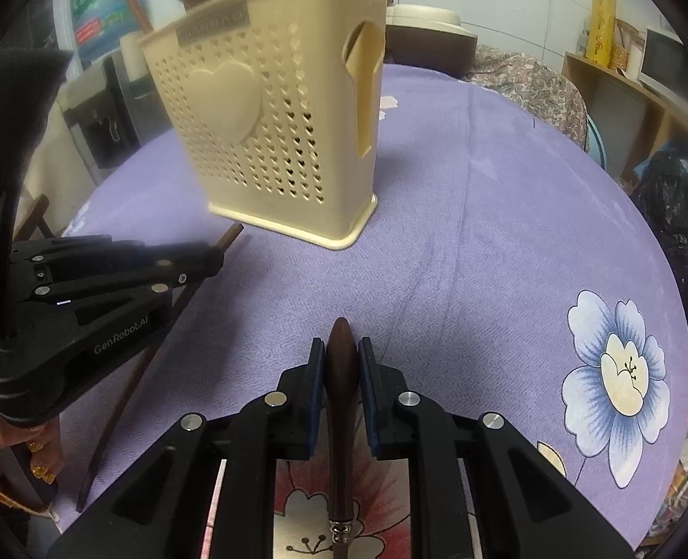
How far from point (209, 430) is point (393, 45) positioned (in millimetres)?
769

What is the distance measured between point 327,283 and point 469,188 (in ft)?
0.487

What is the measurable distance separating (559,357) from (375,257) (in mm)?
133

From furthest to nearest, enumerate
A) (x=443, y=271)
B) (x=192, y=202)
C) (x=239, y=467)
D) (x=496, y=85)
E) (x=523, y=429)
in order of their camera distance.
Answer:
1. (x=496, y=85)
2. (x=192, y=202)
3. (x=443, y=271)
4. (x=523, y=429)
5. (x=239, y=467)

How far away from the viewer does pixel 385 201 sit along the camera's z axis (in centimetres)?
20.2

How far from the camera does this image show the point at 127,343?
71mm

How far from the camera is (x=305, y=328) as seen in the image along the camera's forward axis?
0.479ft

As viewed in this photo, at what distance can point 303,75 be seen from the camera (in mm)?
90

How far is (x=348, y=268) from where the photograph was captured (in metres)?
0.167

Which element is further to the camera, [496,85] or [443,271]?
[496,85]

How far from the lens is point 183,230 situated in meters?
0.197

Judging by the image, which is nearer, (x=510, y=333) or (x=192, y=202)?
(x=510, y=333)

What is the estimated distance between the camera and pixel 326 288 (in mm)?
160

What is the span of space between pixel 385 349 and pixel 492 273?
87 millimetres

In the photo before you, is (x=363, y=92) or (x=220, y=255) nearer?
(x=363, y=92)

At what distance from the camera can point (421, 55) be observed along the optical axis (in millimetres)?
473

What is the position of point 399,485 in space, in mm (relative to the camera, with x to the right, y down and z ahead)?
(25, 92, 97)

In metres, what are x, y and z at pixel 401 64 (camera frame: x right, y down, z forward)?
(0.146, -0.537, 0.526)

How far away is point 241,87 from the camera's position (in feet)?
0.334

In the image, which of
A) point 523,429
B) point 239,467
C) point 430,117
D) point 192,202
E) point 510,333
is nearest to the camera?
point 239,467

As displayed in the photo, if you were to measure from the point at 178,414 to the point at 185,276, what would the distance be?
7.5cm

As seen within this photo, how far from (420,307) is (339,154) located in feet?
0.300

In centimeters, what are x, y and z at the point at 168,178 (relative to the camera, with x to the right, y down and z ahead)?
(-19.6, -11.3, 25.1)
